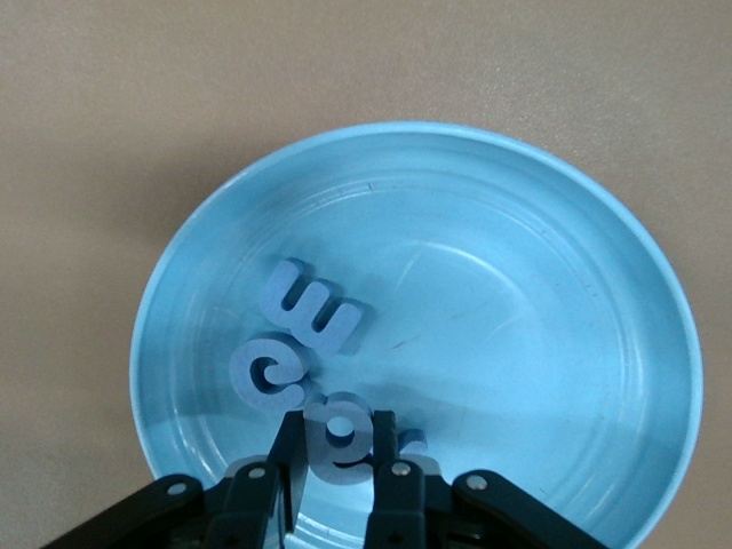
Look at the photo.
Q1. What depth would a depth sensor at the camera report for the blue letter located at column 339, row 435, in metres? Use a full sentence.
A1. The blue letter located at column 339, row 435 is at a depth of 0.148 metres.

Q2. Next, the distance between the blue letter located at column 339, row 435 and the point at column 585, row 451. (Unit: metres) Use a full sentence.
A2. A string stretched from the blue letter located at column 339, row 435 to the point at column 585, row 451 would measure 0.098 metres.

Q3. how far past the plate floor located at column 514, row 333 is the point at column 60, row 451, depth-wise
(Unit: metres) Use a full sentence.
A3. Taking the plate floor located at column 514, row 333 as the reference, the point at column 60, row 451 is farther away by 0.031 metres.

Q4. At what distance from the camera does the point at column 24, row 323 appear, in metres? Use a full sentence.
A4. From where the picture was taken, the point at column 24, row 323 is about 0.183 metres away.

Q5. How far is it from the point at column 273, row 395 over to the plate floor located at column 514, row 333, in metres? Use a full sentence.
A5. A straight line from the point at column 273, row 395 to the plate floor located at column 514, row 333 would be 0.095 metres long.

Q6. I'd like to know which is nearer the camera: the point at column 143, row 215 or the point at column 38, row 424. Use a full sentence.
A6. Of the point at column 143, row 215 and the point at column 38, row 424, the shallower in depth is the point at column 143, row 215.

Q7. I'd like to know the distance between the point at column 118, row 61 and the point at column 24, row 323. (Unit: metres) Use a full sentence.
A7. The point at column 24, row 323 lies at a distance from the point at column 118, row 61 of about 0.114 metres.

